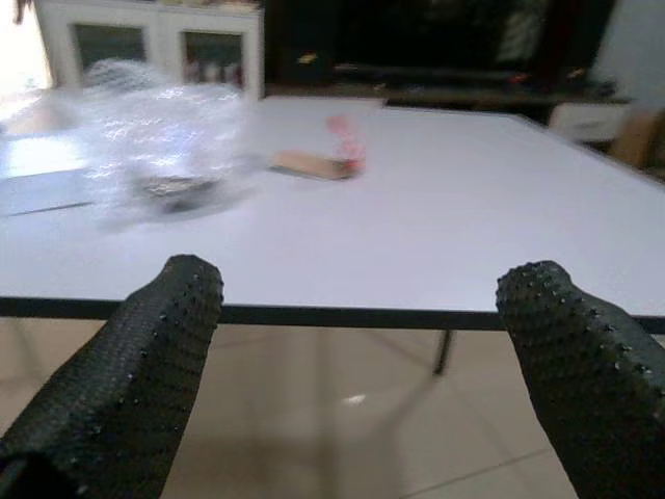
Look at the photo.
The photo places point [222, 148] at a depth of 413 mm.
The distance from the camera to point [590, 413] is 68 mm.
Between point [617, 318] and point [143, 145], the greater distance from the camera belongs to point [143, 145].
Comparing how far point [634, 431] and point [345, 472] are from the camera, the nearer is point [634, 431].
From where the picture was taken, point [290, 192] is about 418 mm away.
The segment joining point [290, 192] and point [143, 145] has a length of 143 mm.
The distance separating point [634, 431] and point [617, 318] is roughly 19 mm.
